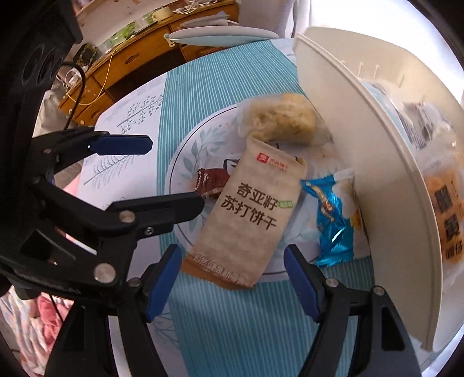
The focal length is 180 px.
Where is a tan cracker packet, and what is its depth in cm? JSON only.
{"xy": [252, 215], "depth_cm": 13.8}
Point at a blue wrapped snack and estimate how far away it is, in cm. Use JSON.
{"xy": [333, 220], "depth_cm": 12.3}
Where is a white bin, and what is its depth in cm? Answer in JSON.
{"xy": [377, 161], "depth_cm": 8.7}
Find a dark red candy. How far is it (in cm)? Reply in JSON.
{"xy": [209, 181], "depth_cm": 16.4}
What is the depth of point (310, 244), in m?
0.138
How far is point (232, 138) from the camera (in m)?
0.191
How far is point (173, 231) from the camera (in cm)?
17.0
